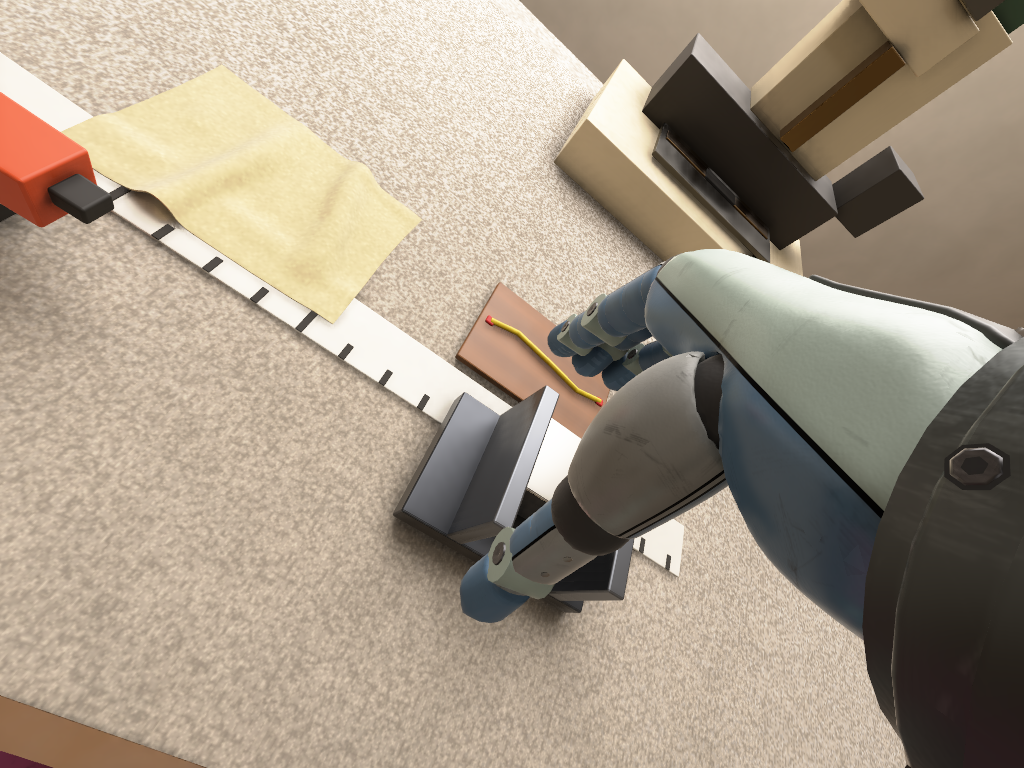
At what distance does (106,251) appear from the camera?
12.36 inches

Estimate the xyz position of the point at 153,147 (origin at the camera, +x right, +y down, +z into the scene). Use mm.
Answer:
(-290, -191, 356)

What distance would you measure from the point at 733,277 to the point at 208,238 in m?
0.400

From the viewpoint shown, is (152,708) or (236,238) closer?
(152,708)

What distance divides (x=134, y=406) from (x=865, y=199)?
99.2 cm

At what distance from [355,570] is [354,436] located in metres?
0.101

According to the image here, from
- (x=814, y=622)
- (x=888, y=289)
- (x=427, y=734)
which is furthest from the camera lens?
(x=888, y=289)

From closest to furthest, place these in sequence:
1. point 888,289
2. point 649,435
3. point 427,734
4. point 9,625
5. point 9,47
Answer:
point 649,435, point 9,625, point 427,734, point 9,47, point 888,289

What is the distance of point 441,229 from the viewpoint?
495 mm

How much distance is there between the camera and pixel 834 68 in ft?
2.065

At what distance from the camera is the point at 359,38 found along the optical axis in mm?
547

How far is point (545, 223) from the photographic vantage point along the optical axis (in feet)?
1.976

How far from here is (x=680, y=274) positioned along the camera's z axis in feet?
0.323

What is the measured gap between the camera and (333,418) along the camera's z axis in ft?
1.156

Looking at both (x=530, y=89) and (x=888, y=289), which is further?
(x=888, y=289)

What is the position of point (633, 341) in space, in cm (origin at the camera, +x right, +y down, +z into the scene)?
(4.7, -1.6, 16.9)

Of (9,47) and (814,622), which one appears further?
(814,622)

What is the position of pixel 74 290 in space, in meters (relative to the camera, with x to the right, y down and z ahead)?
(-0.294, -0.063, 0.295)

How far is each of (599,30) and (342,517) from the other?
1.810 meters

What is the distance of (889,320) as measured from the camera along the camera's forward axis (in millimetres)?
55

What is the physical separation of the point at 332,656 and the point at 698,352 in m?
0.322

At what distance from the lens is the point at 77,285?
0.297 metres

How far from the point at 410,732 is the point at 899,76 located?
95.5 cm
